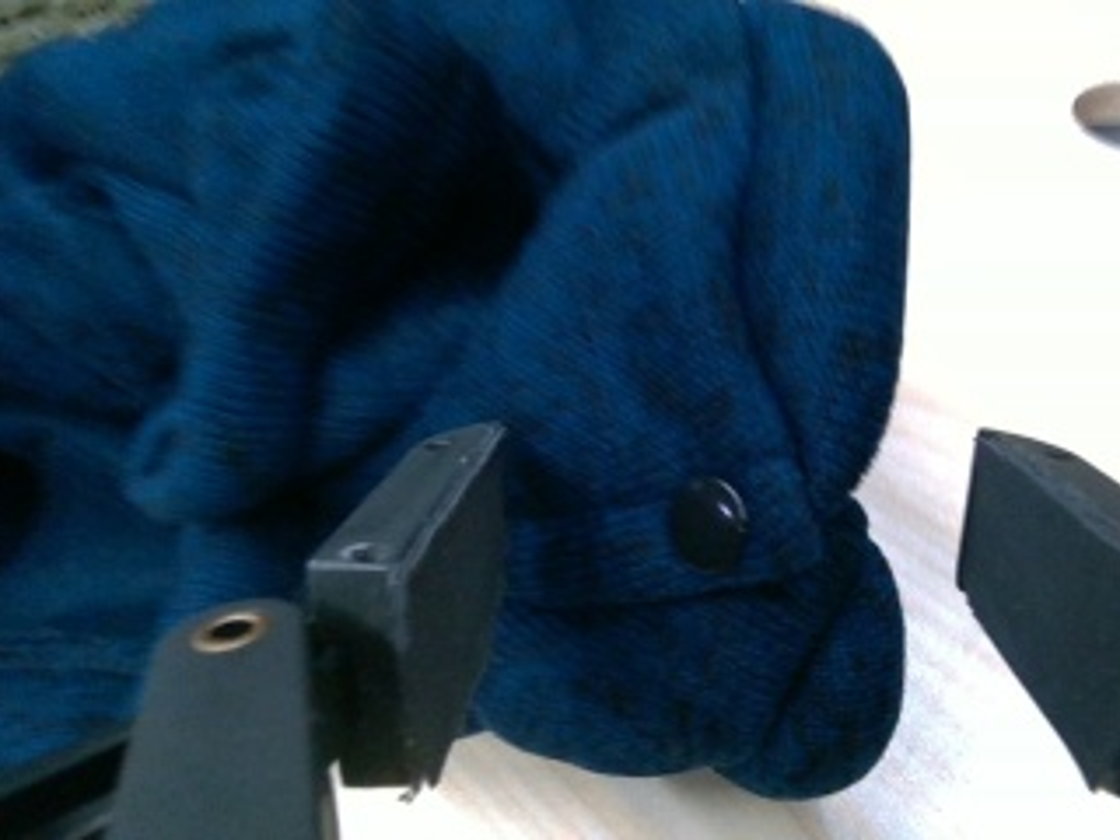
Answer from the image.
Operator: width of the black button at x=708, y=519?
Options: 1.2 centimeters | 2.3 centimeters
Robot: 1.2 centimeters
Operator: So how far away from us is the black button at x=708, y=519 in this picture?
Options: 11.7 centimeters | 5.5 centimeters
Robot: 11.7 centimeters
